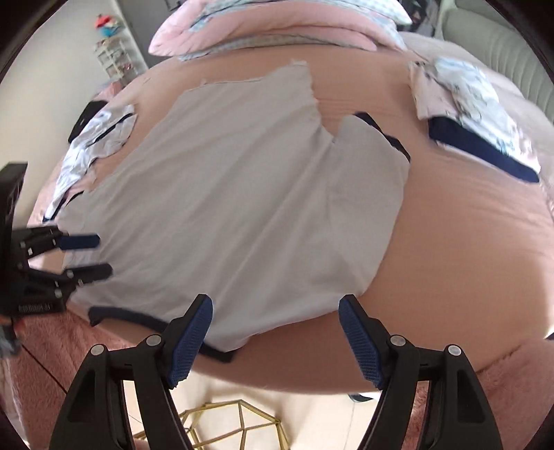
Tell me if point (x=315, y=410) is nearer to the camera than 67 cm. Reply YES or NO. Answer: YES
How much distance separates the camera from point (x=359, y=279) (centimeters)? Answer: It's roughly 15.6 cm from the lens.
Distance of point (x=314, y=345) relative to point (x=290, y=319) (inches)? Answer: Around 1.2 in.
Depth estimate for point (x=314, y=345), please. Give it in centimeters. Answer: Maybe 14.7 cm.
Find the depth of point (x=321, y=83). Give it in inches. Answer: Point (x=321, y=83) sits about 12.4 in away.
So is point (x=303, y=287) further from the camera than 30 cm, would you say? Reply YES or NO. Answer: NO
